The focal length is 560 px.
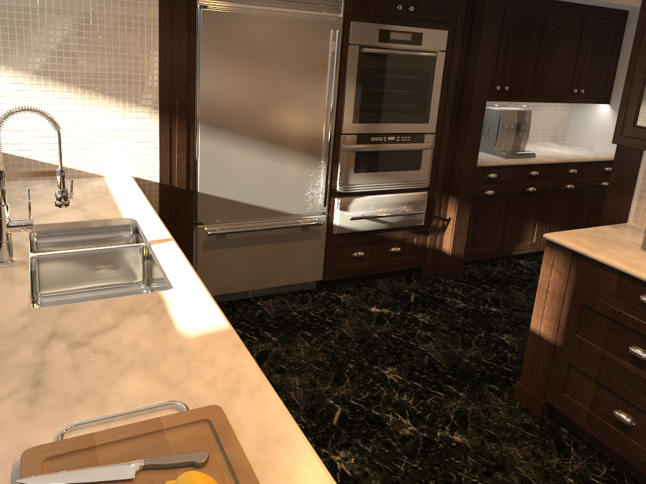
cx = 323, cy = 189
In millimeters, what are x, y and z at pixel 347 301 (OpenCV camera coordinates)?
(166, 768, 3813)

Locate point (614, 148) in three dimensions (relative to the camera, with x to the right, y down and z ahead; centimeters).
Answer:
(268, -38, 513)

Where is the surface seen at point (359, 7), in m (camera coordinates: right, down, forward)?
(0.23, -1.13, 3.45)

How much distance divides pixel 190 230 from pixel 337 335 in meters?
1.09

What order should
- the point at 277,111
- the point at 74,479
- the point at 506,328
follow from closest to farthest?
1. the point at 74,479
2. the point at 277,111
3. the point at 506,328

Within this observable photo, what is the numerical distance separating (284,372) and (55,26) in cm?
210

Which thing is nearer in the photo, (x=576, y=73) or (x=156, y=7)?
(x=156, y=7)

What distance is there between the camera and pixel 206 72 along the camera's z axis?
3.12 metres

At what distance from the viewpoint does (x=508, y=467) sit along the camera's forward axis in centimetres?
240

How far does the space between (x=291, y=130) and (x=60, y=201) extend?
5.75ft

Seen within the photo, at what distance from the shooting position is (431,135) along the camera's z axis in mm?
3931

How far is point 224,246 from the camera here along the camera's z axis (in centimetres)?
346

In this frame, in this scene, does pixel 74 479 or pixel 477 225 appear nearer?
pixel 74 479

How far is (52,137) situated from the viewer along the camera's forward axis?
9.38 feet

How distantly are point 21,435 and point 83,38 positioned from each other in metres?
2.19

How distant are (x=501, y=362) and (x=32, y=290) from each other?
2476 mm

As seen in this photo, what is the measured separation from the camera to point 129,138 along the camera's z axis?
303 centimetres

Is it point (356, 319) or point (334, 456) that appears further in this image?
point (356, 319)

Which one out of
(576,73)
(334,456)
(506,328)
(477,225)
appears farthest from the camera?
(576,73)

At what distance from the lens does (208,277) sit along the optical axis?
346 cm

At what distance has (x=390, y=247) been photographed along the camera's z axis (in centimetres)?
408

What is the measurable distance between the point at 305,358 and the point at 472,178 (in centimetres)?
189

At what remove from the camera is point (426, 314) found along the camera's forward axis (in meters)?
3.72
